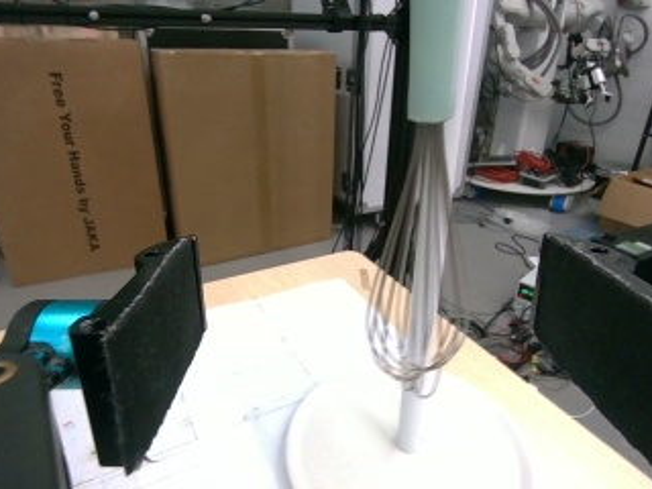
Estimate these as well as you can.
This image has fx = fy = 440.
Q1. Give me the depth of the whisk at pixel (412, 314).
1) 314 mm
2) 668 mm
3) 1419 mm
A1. 1)

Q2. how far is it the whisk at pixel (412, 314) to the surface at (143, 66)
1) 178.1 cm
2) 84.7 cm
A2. 1)

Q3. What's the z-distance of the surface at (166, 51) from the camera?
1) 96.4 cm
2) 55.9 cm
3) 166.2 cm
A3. 3)

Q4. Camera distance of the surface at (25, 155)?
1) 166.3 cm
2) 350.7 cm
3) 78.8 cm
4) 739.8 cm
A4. 1)

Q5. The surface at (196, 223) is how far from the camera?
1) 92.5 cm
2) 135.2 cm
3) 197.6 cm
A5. 3)

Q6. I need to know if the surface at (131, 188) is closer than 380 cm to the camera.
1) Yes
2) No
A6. 1)

